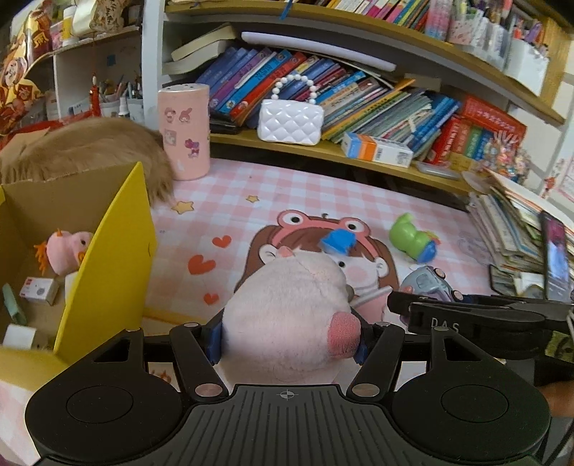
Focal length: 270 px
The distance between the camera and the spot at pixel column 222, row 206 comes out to 0.40 m.
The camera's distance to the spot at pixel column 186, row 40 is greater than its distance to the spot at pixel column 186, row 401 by 0.39 m.
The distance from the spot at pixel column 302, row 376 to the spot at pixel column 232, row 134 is 0.53 m.
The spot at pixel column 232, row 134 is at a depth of 0.53 m.
